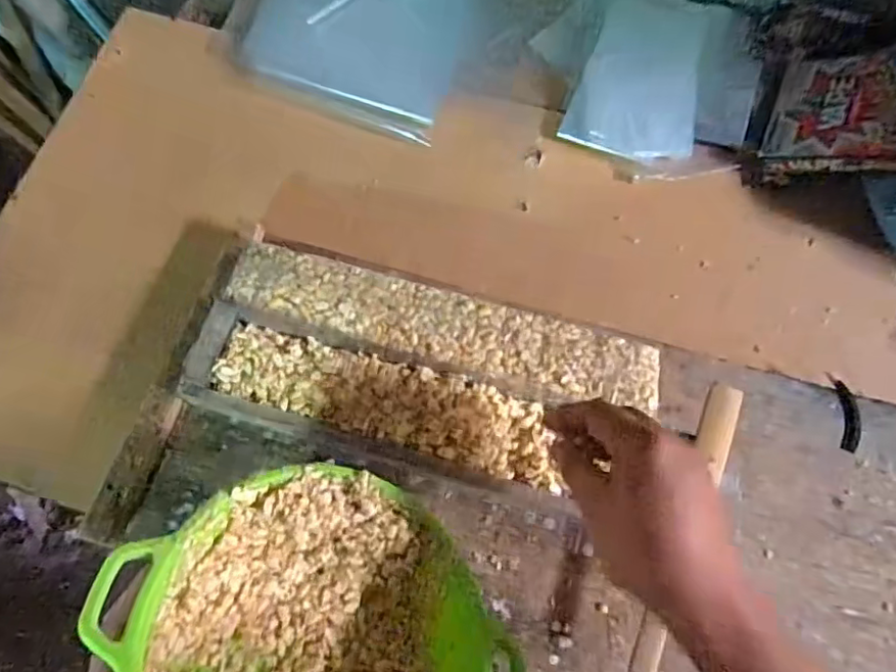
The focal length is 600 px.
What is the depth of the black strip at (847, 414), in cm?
50.7
